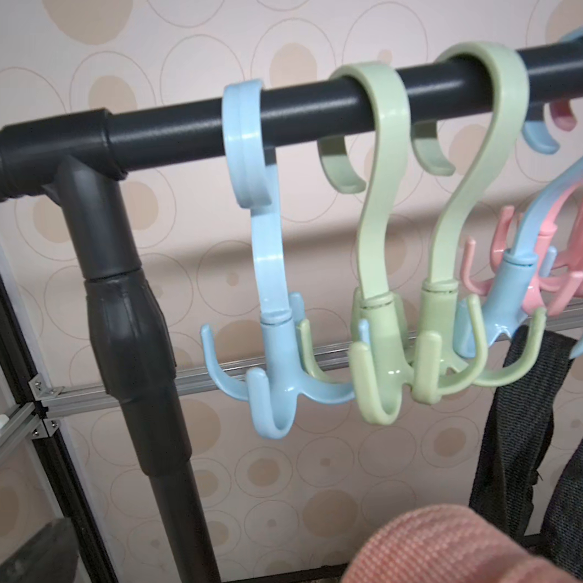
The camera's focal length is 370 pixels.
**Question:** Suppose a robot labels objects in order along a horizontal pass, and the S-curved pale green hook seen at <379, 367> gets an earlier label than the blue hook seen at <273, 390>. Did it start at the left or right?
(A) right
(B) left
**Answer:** A

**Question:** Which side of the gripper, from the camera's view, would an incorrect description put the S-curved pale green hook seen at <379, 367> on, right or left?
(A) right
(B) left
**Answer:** B

